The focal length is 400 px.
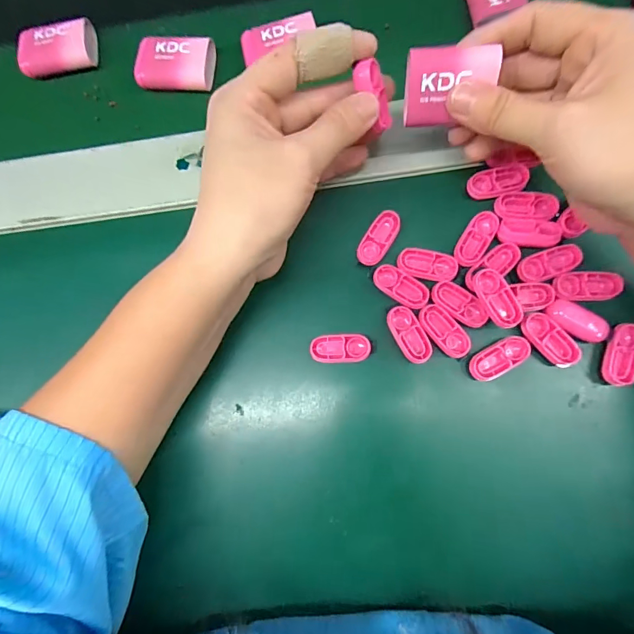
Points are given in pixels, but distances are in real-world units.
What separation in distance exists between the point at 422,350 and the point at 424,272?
0.045m

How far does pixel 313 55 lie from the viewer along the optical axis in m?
0.186

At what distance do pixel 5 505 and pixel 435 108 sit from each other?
26.2cm

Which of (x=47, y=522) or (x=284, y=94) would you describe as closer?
(x=47, y=522)

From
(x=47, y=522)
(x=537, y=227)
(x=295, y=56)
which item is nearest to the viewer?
(x=47, y=522)

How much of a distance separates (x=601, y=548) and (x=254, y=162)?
0.294 metres

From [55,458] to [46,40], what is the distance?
0.930 feet

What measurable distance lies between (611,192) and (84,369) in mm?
240

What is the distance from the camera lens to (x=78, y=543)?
0.167 metres

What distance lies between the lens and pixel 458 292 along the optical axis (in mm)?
231

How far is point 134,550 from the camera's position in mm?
214

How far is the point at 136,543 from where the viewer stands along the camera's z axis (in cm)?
21.4

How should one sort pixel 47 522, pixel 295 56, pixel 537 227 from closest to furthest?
pixel 47 522 < pixel 295 56 < pixel 537 227

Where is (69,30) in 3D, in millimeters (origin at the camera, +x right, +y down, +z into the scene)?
(-168, -195, 275)

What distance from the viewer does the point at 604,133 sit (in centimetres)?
15.8

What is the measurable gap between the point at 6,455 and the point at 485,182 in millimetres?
279

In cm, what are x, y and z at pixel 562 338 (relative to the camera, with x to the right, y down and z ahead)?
(13.5, 1.2, 22.3)

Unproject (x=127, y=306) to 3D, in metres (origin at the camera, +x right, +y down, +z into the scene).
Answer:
(-0.087, -0.005, 0.186)

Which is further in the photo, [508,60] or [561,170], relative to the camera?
[508,60]

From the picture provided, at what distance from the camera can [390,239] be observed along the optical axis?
0.239m

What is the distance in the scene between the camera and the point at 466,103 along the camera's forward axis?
18.9 cm

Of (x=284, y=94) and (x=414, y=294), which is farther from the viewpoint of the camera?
(x=414, y=294)

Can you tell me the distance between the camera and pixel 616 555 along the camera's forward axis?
0.778 ft
